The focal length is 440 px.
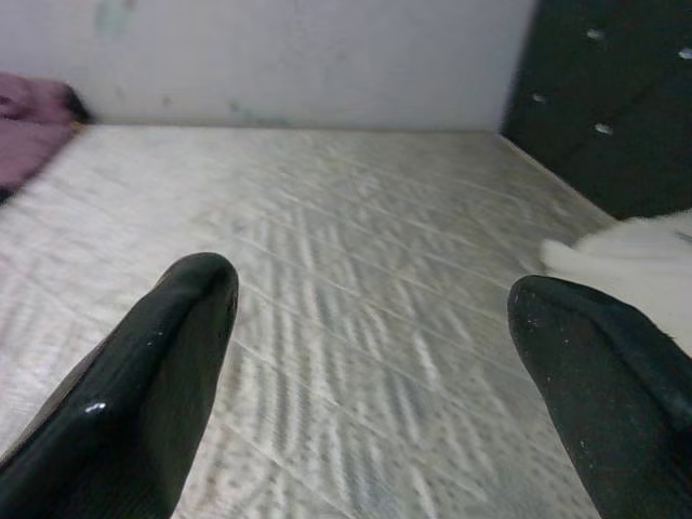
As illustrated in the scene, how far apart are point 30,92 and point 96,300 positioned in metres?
0.756

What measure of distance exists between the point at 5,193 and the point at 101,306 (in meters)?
0.434

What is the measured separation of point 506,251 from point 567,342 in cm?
83.7

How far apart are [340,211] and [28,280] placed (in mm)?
560

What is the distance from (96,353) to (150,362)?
10mm

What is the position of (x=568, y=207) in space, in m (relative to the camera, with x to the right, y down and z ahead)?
(0.528, -0.121, 1.052)

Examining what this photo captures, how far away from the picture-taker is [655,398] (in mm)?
60

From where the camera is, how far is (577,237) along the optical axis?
3.088 feet

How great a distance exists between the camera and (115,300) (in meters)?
0.659

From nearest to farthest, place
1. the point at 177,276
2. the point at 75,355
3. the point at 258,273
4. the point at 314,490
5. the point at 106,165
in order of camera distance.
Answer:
1. the point at 177,276
2. the point at 314,490
3. the point at 75,355
4. the point at 258,273
5. the point at 106,165

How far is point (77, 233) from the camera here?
0.794m

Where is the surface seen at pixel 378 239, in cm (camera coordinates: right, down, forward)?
(5.9, -3.5, 86.1)

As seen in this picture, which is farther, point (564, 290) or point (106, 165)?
point (106, 165)

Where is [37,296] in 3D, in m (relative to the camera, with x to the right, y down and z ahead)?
(-0.467, 0.059, 0.653)

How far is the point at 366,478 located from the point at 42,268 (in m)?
0.607

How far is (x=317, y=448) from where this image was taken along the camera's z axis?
49.2 cm

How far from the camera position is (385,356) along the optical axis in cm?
61.3

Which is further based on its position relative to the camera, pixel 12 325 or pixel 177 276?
pixel 12 325

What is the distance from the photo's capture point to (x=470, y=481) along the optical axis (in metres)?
0.475

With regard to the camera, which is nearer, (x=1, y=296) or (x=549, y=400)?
(x=549, y=400)

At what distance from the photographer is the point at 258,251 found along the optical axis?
789 millimetres

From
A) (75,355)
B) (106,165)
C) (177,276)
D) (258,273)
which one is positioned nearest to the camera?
(177,276)

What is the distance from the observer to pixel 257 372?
57.0 centimetres
